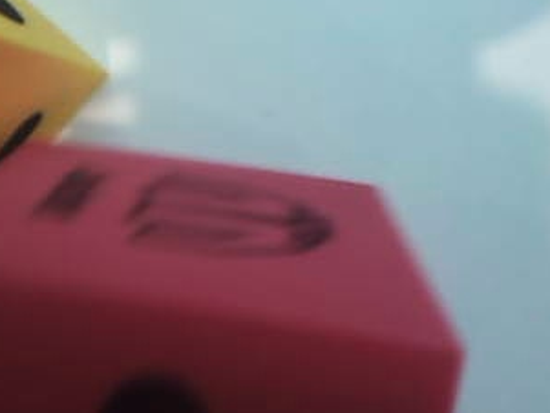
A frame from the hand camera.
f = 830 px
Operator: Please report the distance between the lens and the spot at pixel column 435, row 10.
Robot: approximately 5.1 inches
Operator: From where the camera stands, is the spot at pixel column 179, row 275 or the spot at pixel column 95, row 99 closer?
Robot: the spot at pixel column 179, row 275
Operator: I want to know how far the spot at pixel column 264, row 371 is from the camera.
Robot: approximately 3.1 inches
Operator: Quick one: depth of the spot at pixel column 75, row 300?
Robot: approximately 3.0 inches
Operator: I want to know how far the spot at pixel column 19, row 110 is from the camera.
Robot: approximately 4.3 inches
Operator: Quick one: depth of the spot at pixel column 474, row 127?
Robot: approximately 5.1 inches
